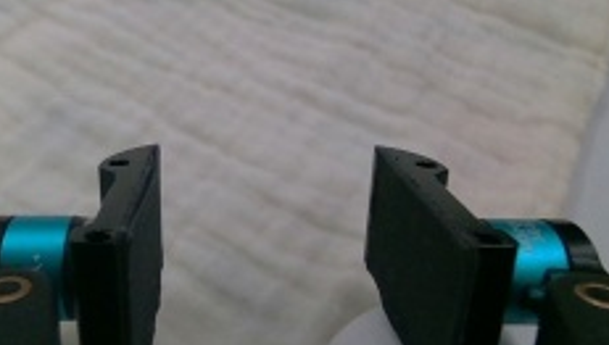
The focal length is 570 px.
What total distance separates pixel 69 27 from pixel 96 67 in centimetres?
1.6

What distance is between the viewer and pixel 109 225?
0.072m

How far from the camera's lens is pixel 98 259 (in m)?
0.069

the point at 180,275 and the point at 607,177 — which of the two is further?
the point at 607,177

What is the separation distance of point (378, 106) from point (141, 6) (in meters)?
0.070

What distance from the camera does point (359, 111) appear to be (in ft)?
0.488

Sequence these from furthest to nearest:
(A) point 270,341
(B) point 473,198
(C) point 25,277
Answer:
(B) point 473,198
(A) point 270,341
(C) point 25,277

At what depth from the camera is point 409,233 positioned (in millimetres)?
86

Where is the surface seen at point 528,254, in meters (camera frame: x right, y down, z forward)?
(0.029, 0.011, 0.082)

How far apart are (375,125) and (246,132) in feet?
0.107

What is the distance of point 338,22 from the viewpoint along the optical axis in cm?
16.4

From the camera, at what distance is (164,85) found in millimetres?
141

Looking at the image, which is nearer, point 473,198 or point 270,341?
point 270,341

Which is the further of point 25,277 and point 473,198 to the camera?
point 473,198

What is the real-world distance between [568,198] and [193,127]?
9.0 cm

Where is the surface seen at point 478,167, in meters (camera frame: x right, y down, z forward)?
(0.041, -0.001, 0.146)

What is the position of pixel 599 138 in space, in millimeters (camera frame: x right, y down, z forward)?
(74, -9, 160)

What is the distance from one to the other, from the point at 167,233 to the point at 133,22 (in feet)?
0.211

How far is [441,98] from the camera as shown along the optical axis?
0.512 ft

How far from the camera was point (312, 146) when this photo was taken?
0.459ft

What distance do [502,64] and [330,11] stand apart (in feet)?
0.161

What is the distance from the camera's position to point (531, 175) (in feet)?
0.487

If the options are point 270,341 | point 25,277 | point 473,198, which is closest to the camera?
point 25,277
